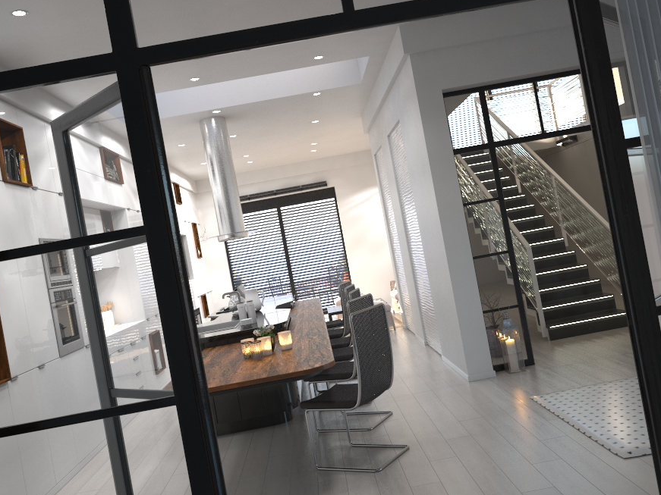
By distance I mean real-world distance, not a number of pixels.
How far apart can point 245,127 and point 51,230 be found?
25.7ft

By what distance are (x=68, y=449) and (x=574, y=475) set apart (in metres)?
2.77

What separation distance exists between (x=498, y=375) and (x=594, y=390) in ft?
3.96

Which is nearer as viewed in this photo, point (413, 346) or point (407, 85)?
point (407, 85)

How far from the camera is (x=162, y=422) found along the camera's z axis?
6.55 ft

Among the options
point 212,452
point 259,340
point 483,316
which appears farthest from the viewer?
point 483,316

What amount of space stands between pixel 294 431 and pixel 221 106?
14.0 feet

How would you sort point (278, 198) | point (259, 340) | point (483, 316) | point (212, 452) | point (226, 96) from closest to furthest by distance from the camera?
point (212, 452) < point (259, 340) < point (483, 316) < point (226, 96) < point (278, 198)

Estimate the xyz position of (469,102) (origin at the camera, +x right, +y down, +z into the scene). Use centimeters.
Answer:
(133, -139, 643)

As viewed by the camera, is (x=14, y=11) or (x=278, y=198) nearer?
(x=14, y=11)

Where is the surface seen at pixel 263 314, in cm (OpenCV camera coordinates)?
(-68, 69, 689)

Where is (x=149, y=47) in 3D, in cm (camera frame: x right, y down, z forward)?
(-54, -60, 199)

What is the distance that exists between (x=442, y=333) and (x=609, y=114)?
5307 mm

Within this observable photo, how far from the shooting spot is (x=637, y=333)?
80.1 inches

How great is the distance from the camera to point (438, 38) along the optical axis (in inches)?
243

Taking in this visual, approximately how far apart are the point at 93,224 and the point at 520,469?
2953mm

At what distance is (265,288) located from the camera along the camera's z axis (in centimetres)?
1469

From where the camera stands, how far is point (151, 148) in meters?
1.99

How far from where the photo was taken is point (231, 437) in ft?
18.9

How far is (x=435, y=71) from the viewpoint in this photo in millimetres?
6224

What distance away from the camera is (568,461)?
12.8 feet

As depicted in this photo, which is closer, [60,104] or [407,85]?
[60,104]

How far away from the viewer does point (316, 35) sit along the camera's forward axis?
78.9 inches
